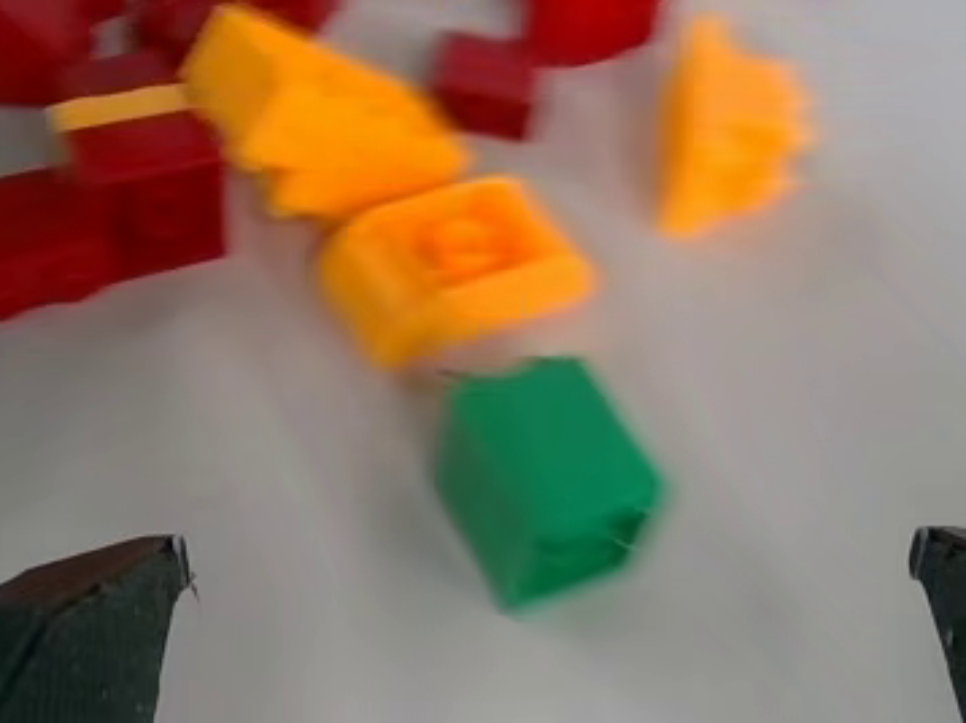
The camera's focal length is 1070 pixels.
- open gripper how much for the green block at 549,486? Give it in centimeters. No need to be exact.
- 4 cm
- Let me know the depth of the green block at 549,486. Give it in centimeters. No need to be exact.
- 20 cm
